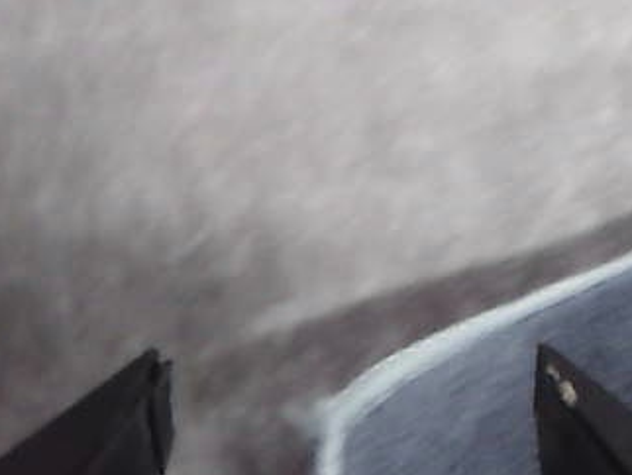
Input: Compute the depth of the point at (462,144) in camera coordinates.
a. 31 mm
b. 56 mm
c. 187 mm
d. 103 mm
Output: c.
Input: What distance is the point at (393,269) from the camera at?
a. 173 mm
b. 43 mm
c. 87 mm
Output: a.
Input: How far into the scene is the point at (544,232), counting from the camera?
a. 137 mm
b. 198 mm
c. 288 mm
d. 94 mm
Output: b.
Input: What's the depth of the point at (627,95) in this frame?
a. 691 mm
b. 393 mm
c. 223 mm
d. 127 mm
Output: c.
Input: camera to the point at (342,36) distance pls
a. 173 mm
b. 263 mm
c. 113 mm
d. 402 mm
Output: a.
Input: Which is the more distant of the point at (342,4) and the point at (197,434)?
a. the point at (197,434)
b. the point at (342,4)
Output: b.
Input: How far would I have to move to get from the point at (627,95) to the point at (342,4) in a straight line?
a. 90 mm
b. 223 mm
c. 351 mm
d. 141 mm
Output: a.
